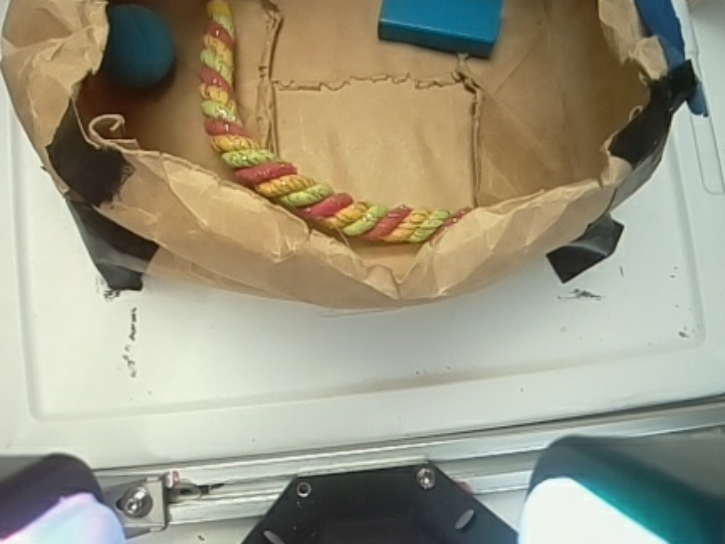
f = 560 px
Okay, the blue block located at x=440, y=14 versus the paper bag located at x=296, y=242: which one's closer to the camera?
The paper bag.
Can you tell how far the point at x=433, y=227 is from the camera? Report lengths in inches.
Depth: 10.9 inches.
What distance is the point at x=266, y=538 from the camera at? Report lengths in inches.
Roughly 9.7 inches from the viewpoint.
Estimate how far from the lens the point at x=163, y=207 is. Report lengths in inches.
Maybe 6.8 inches.
